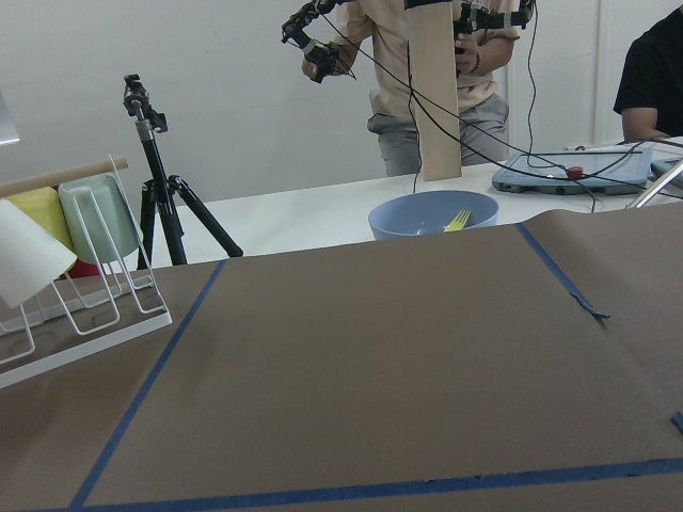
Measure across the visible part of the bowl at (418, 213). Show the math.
True span ≈ 19.7 cm
Opposite edges: (368, 220), (497, 203)
Span in the image = √((497 - 368)² + (220 - 203)²) = 130 px
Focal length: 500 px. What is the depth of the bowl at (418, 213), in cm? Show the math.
Distance = focal length · true span / span in the image = 500 · 19.7 / 130 = 75.8 cm
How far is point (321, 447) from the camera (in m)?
0.344
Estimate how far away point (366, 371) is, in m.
0.413
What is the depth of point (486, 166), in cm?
127.4
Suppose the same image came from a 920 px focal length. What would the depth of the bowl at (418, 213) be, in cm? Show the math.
Distance = focal length · true span / span in the image = 920 · 19.7 / 130 = 139.4 cm
